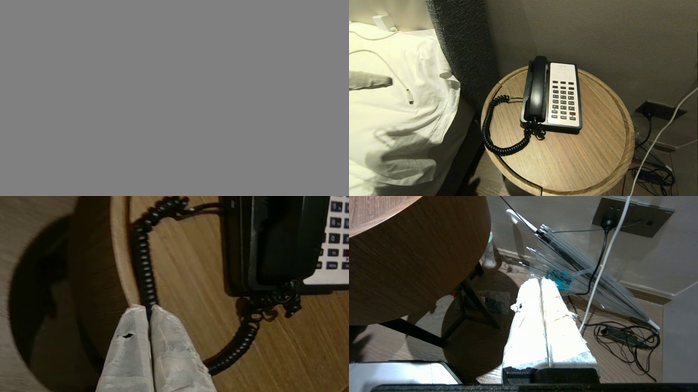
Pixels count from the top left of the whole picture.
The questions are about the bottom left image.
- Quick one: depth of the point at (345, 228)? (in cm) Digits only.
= 40.6
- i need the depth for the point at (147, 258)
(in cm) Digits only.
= 33.1
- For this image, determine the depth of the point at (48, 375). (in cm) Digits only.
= 85.2
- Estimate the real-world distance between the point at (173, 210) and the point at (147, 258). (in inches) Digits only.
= 2.1
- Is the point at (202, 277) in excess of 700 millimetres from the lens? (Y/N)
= N
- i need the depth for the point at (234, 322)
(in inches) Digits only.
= 15.4
